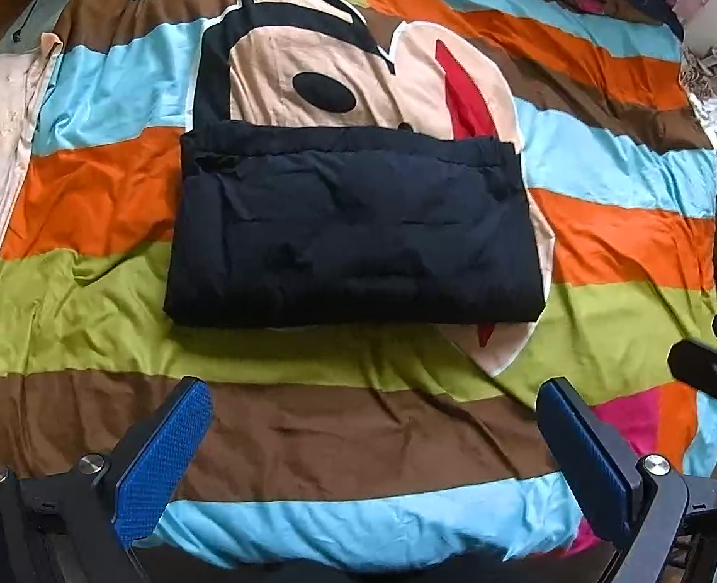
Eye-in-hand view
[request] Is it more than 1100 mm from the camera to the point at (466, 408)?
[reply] No.
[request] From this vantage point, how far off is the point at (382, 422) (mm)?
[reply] 506 mm.
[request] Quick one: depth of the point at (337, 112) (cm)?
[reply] 56.8 cm.
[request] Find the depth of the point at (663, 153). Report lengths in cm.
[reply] 79.1 cm.
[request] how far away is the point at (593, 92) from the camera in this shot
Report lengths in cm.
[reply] 77.2 cm.
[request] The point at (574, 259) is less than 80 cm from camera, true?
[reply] Yes.
